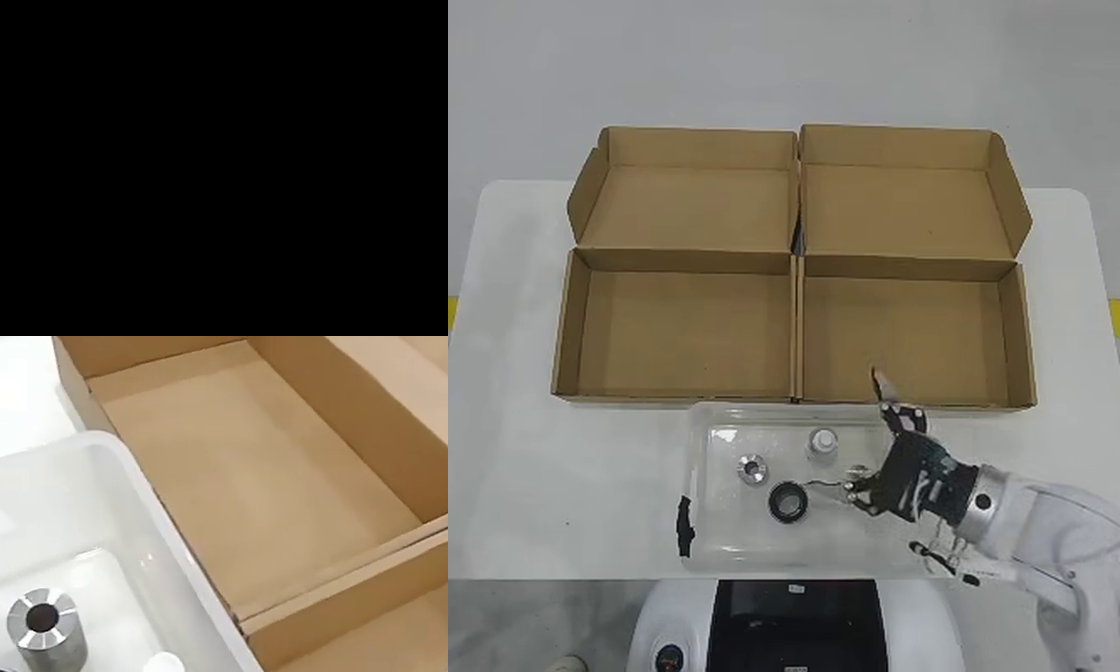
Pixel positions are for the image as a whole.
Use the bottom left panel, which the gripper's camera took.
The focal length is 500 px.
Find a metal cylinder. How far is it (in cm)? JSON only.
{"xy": [45, 635], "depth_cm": 27.0}
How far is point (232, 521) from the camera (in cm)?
38.1
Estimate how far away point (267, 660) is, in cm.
29.4
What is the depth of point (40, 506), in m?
0.314
